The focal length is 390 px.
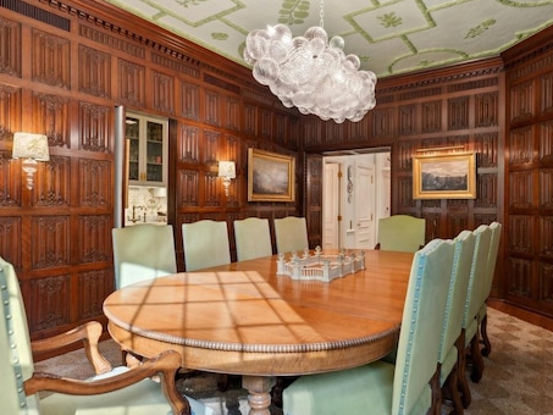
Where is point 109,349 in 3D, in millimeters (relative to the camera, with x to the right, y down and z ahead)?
(-1435, 1228, 3442)

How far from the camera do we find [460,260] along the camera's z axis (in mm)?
1782

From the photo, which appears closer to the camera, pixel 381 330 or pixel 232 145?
pixel 381 330

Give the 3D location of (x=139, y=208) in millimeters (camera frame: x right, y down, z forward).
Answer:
(-1635, 9, 4801)

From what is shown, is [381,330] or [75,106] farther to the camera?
[75,106]

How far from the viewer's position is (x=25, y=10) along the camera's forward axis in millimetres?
3285

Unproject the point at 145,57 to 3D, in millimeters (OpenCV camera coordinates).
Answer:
(-1365, -1571, 4206)

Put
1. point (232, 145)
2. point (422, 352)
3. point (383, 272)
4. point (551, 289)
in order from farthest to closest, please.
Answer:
point (232, 145) > point (551, 289) > point (383, 272) > point (422, 352)

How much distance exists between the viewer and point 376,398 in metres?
1.45

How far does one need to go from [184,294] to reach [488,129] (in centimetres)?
461

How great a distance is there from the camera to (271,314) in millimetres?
1721

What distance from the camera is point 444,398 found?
7.87 ft

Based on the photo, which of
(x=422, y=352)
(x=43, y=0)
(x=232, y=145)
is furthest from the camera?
(x=232, y=145)

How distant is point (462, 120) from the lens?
5.21 m

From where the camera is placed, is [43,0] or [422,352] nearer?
[422,352]

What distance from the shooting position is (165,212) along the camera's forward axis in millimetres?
4722

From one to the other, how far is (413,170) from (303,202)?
1.86 metres

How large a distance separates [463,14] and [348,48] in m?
1.32

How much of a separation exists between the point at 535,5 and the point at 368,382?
3.93m

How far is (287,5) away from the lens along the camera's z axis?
142 inches

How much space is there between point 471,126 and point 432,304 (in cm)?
447

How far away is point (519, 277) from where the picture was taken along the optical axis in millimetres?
4641

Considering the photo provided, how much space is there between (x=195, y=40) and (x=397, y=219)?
316cm
